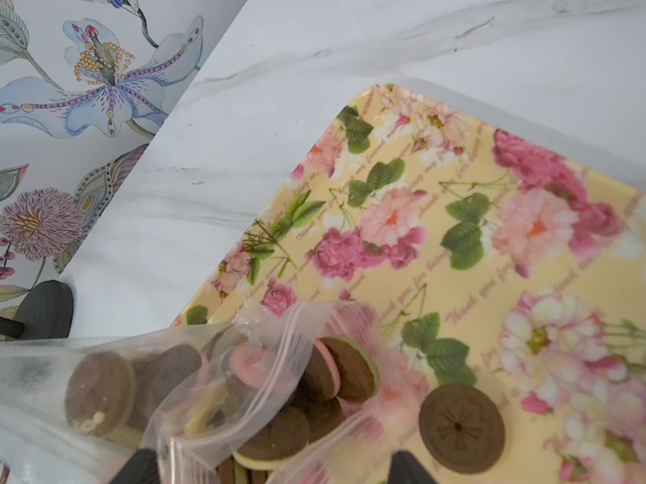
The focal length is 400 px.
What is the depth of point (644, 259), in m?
0.143
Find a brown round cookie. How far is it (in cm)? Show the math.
Location: (460, 419)
Endpoints: (433, 456), (490, 400)
Size in pixels = sqrt((490 - 433)^2 + (456 - 400)^2) = 80 px
Physical size ≈ 3.0 cm
Distance = focal length * physical size / size in pixels = 400 * 3.0 / 80 = 15.0 cm
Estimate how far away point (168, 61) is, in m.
0.460
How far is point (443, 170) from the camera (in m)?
0.204
